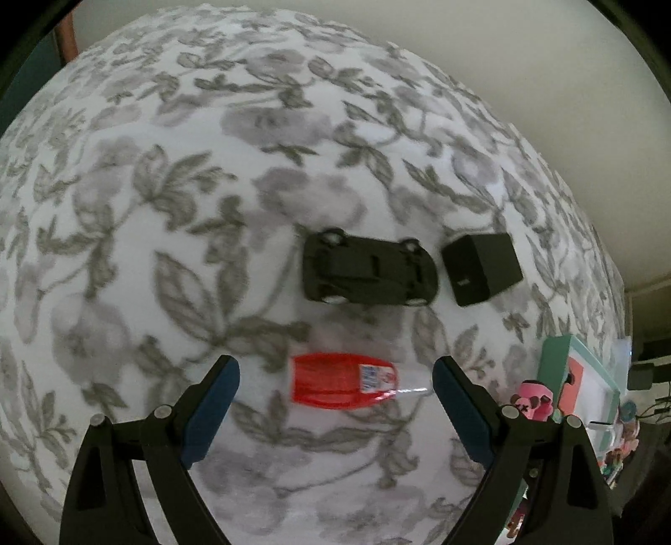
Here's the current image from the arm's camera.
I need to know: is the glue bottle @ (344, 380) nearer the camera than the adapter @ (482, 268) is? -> yes
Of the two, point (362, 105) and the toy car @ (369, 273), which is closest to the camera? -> toy car @ (369, 273)
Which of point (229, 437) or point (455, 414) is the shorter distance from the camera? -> point (455, 414)
